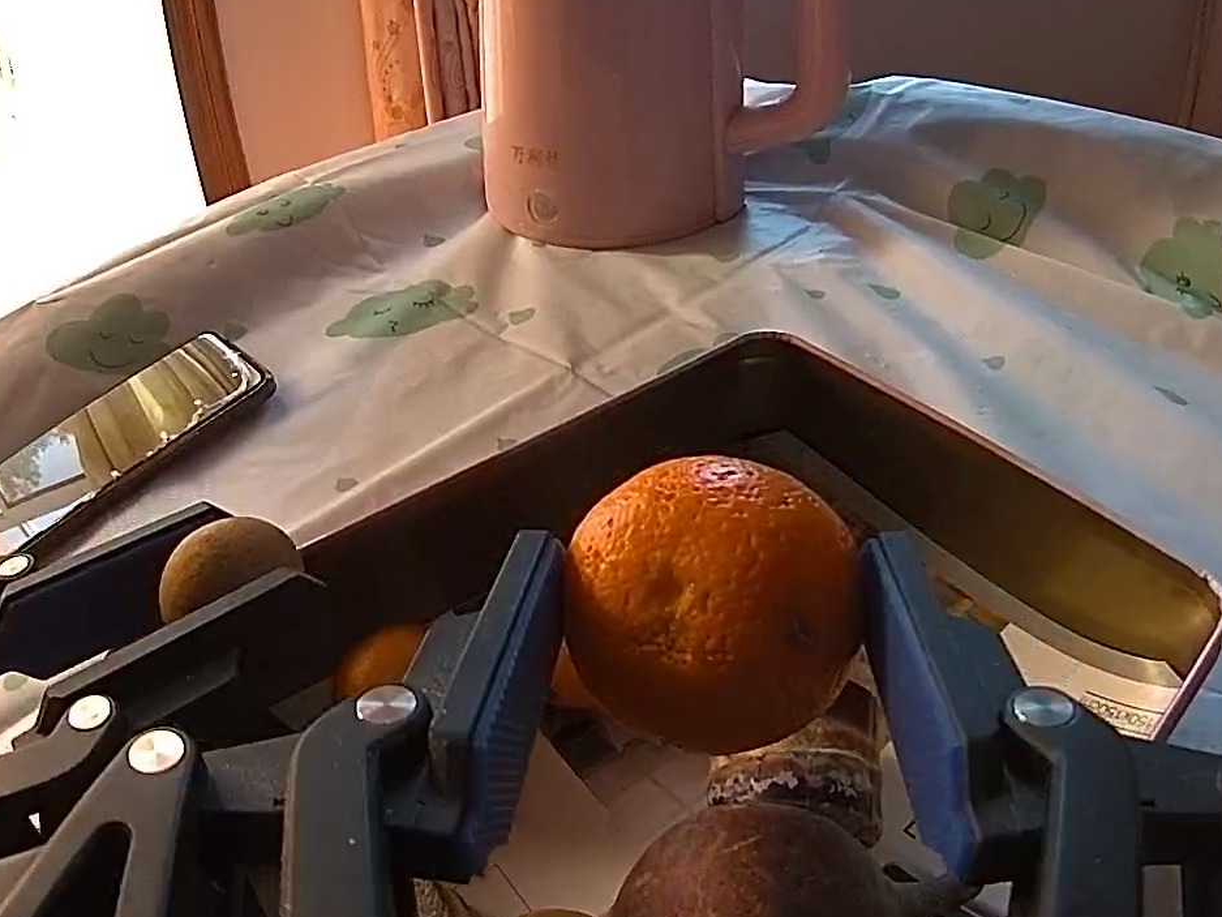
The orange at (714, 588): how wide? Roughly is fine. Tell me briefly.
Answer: It's about 4 centimetres across.
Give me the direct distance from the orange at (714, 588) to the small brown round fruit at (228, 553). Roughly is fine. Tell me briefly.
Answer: They're about 8 centimetres apart.
